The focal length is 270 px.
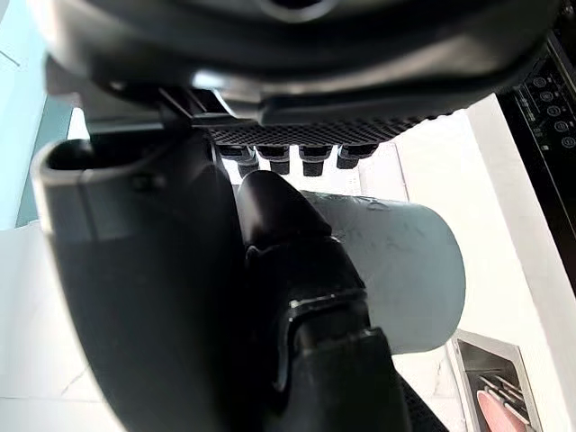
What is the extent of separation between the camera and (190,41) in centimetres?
4.2

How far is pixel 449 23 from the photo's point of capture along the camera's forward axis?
40mm

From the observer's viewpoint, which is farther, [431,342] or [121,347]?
[431,342]

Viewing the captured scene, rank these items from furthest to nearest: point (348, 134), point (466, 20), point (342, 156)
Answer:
point (342, 156) → point (348, 134) → point (466, 20)

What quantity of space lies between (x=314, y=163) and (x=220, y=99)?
0.077m

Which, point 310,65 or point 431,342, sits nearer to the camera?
point 310,65

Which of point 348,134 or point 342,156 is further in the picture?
point 342,156

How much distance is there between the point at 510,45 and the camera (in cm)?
4.4

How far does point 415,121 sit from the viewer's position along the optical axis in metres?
0.066

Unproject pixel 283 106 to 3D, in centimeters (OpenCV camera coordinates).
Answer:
(-0.2, -2.2, 5.4)

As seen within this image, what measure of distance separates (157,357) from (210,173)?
1.49 inches

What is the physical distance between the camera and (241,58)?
44 millimetres

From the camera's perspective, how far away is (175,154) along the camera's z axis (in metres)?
0.051

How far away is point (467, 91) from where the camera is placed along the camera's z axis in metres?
0.049

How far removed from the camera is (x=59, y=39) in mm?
41

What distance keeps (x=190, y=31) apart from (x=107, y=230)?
0.034 meters

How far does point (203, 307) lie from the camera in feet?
0.181

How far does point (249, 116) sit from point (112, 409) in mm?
65

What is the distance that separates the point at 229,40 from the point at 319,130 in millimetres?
41

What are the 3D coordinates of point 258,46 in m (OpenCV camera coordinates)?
(-0.006, -0.027, 0.042)

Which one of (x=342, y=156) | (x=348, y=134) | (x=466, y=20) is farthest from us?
(x=342, y=156)

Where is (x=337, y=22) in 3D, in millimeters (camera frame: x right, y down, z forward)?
(6, -29, 40)
